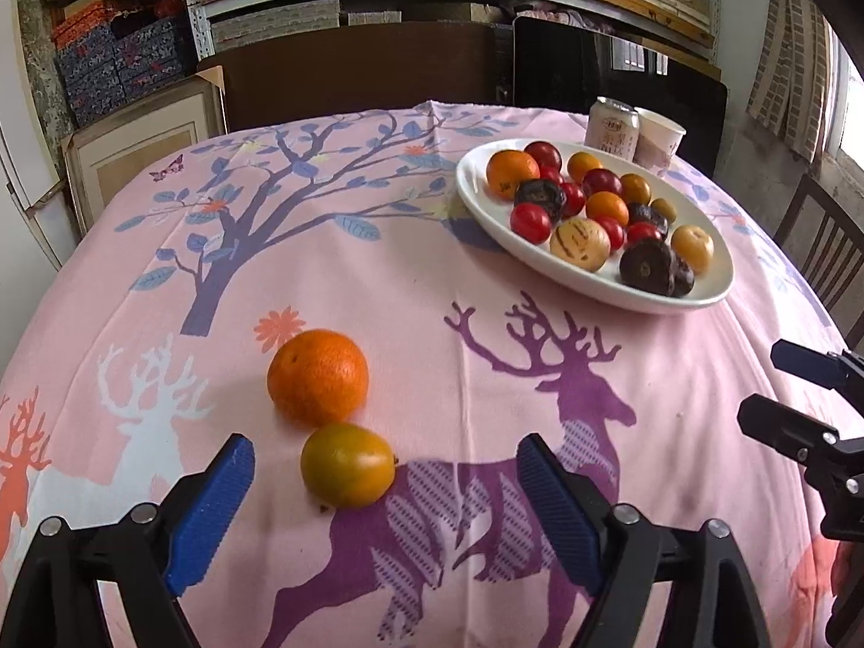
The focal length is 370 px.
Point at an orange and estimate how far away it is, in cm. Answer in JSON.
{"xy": [318, 377], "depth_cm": 14.9}
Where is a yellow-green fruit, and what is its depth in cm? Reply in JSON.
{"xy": [348, 466], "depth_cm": 13.0}
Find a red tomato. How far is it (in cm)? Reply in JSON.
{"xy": [530, 222], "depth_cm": 22.4}
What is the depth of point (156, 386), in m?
0.188
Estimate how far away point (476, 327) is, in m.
0.204
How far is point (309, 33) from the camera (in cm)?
74.8
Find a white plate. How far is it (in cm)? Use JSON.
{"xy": [477, 157], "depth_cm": 29.3}
